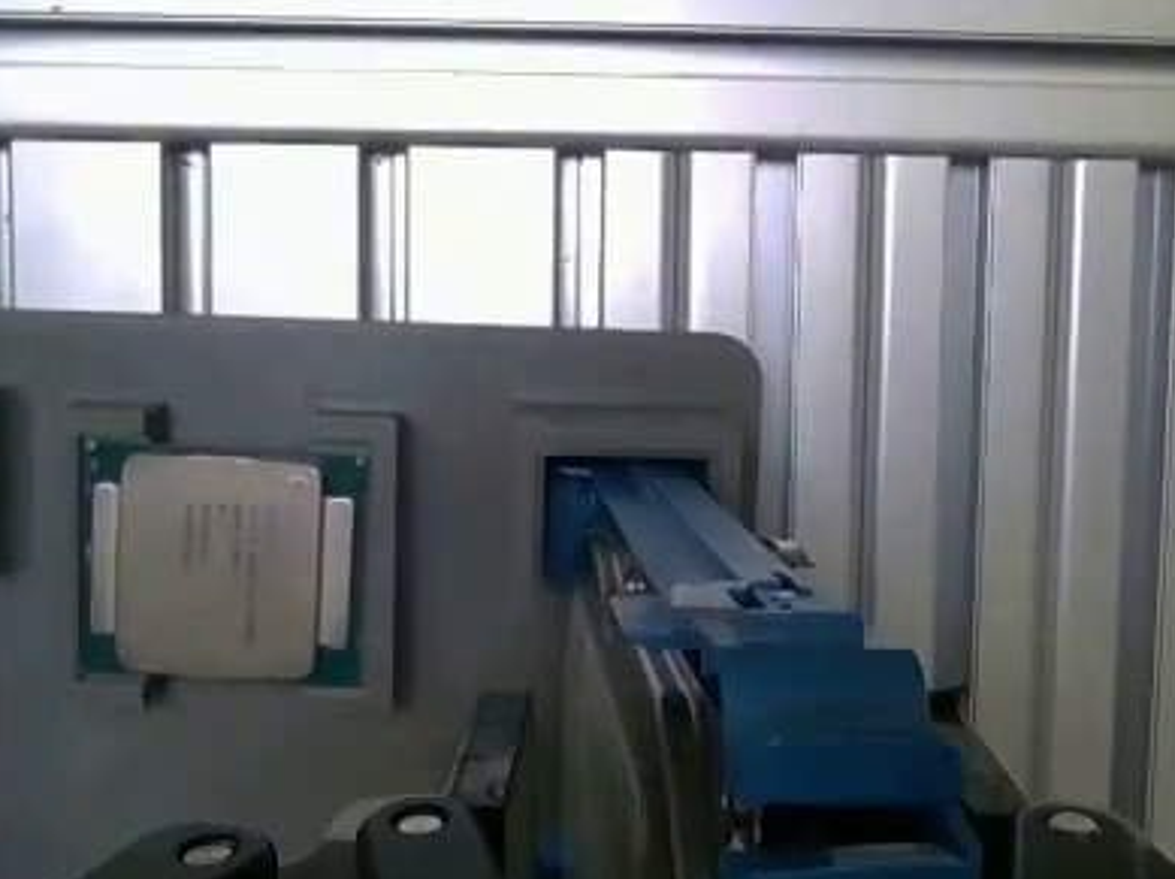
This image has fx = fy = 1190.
Tell me if the small pale square chip at pixel [215, 572] would slide into a 2 cm opening without touching the sides. True or false? -> false
